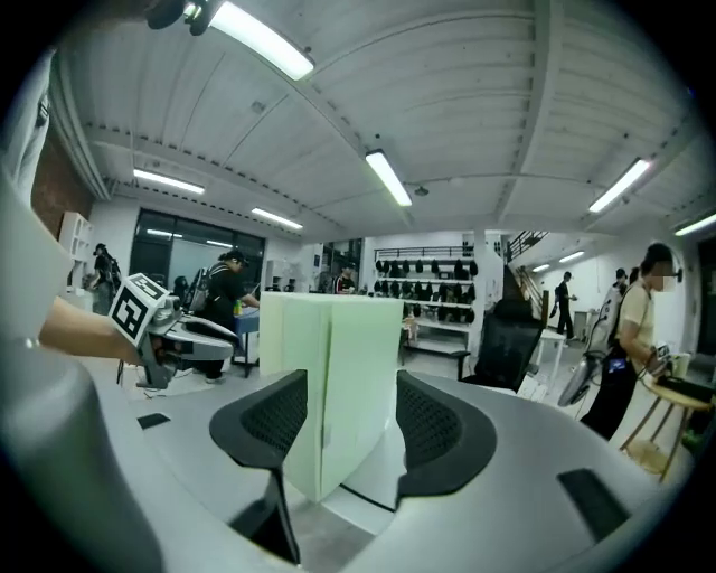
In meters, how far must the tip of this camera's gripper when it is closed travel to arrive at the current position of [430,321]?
3.279

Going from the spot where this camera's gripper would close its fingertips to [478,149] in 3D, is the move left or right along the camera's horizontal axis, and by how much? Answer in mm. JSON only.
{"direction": "right", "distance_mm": 1501}

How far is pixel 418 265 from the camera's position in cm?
307.4

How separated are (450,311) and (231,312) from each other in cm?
328.6

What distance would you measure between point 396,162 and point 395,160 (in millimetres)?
50

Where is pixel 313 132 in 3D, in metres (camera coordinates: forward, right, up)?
(1.536, -0.473, 1.811)

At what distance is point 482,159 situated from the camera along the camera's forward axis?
5.067ft

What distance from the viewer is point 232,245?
13.325 feet

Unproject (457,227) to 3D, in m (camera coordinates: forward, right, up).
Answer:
(3.176, 2.199, 1.273)

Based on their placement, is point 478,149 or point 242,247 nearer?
point 478,149

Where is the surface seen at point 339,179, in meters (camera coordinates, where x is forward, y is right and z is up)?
(2.477, -0.240, 1.758)

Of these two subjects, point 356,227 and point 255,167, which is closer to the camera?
point 255,167

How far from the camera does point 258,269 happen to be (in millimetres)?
4735

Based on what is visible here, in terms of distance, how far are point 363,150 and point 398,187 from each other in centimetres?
66.4

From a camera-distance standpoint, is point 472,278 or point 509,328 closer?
point 509,328

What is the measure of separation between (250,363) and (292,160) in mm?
2891

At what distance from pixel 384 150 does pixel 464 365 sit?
347.1cm

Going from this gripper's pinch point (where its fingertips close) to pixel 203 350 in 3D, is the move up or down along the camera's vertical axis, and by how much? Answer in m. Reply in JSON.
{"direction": "down", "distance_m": 0.034}

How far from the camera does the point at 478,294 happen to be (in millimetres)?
2791

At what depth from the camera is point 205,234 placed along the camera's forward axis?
134.41 inches

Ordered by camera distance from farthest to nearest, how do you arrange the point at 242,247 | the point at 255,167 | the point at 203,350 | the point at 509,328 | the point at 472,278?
the point at 242,247 → the point at 472,278 → the point at 255,167 → the point at 509,328 → the point at 203,350

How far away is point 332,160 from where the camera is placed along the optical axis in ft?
6.661

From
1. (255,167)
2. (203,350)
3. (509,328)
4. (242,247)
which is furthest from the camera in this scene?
(242,247)

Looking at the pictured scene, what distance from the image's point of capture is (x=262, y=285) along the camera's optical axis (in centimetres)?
465.2

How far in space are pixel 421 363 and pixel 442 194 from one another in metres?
2.923

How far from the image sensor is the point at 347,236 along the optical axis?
4702 millimetres

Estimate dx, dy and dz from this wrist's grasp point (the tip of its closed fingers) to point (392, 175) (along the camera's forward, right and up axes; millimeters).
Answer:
(1680, 463, 1402)
